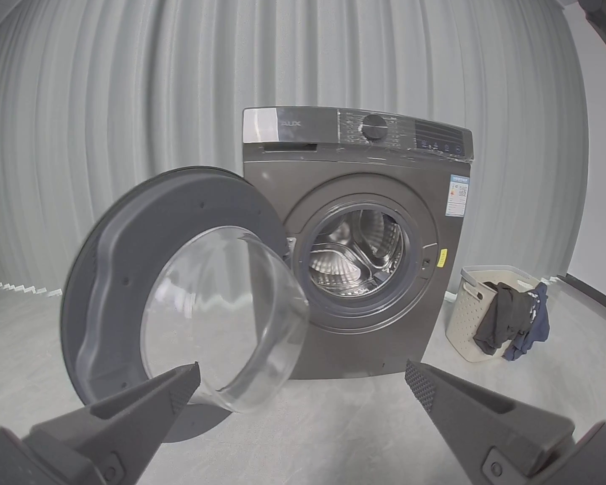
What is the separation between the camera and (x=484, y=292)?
0.657 m

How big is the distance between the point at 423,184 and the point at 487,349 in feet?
2.246

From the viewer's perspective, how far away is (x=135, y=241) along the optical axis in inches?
7.32

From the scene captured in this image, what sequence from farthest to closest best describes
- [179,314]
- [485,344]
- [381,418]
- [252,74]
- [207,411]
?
[252,74]
[485,344]
[381,418]
[207,411]
[179,314]

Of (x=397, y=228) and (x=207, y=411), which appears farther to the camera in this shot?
(x=397, y=228)

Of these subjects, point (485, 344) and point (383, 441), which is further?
point (485, 344)

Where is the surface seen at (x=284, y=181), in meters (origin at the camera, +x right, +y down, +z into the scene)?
(-0.041, -0.139, 0.493)

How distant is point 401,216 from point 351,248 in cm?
34.3

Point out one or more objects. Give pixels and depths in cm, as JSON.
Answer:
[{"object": "open door", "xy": [180, 303], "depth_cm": 23.4}]

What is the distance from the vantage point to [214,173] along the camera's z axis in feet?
0.926

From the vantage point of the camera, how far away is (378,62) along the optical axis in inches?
32.89

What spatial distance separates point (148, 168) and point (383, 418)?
1.401 meters

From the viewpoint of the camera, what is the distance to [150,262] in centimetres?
20.4

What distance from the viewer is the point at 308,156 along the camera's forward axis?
47.6 centimetres

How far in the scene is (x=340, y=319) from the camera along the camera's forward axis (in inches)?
23.98

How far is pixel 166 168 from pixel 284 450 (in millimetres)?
1213

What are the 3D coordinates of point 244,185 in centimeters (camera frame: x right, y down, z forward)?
(-9.2, -8.9, 33.2)

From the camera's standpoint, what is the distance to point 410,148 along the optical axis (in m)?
0.464
